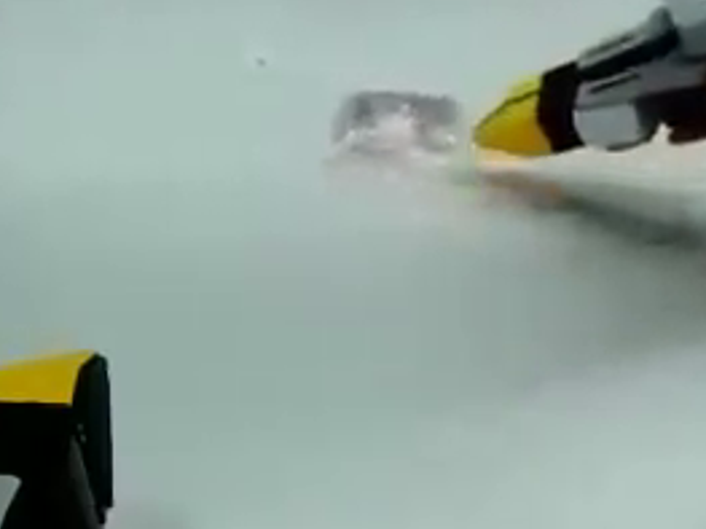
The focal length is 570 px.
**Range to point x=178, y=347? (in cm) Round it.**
19 cm.

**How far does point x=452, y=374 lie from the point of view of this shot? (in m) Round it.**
0.19 m.

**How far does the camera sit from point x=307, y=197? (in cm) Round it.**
28 cm.

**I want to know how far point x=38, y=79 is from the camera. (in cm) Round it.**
41 cm.

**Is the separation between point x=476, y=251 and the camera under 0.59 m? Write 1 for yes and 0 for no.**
1

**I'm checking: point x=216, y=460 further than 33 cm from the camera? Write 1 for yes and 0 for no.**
0

